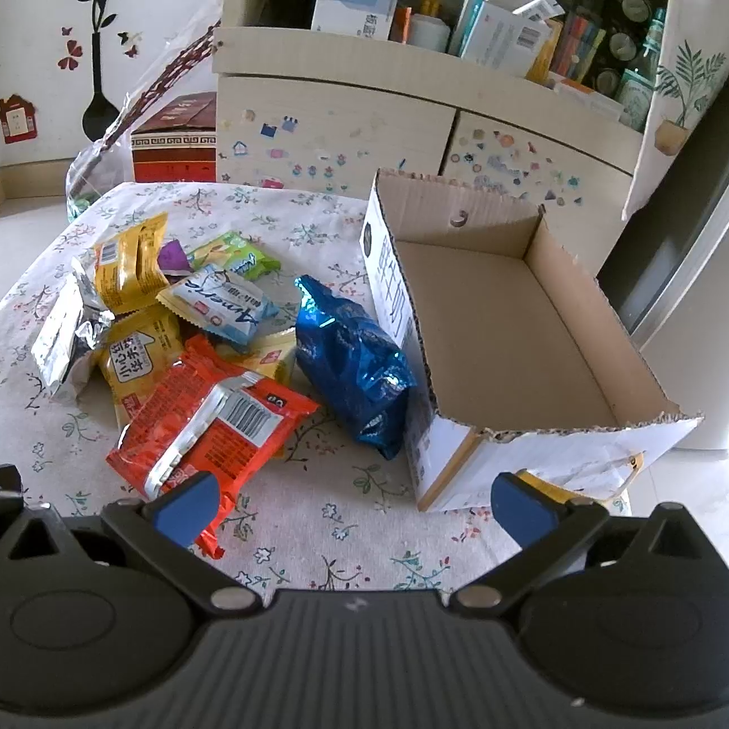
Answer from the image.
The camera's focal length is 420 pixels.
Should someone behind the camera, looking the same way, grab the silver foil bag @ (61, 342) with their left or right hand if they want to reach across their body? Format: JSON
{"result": "right"}
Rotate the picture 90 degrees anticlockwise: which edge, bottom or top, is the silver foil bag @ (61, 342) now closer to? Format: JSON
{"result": "bottom"}
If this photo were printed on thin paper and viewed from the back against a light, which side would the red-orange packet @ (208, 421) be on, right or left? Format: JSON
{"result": "right"}
